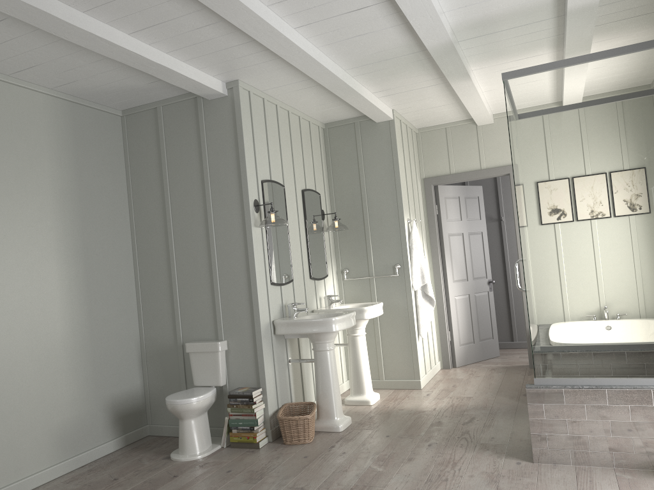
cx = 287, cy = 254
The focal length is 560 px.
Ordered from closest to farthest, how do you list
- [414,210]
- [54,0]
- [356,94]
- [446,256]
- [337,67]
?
1. [54,0]
2. [337,67]
3. [356,94]
4. [414,210]
5. [446,256]

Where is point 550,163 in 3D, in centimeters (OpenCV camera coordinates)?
(156, -53, 334)

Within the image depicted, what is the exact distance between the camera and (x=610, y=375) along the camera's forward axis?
3.22 metres

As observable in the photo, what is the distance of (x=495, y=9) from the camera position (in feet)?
11.6

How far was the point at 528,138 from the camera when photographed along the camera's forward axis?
3.39 m

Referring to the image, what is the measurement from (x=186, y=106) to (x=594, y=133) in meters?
2.94

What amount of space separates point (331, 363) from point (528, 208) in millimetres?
1915

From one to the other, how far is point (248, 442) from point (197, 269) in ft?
4.56

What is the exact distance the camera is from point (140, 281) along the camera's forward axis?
15.7 ft

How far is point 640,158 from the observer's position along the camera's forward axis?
3.15m

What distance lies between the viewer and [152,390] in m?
4.76

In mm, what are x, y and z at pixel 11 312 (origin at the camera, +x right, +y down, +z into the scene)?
(-1813, 389, 3711)

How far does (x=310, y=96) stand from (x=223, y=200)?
4.25 ft

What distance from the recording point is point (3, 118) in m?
3.80

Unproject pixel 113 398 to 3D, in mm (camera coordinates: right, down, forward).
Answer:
(-1376, 1143, 4456)

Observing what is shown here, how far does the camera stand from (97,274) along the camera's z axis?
14.5 ft

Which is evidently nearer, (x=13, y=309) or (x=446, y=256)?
(x=13, y=309)

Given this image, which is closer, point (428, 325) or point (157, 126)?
point (157, 126)

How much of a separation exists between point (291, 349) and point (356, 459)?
1.24 m

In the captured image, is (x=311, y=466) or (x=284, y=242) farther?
(x=284, y=242)

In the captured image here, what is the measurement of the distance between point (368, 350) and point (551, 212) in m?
2.82

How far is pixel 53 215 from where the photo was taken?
4.09 metres

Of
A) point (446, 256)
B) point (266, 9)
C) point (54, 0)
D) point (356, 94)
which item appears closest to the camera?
point (54, 0)
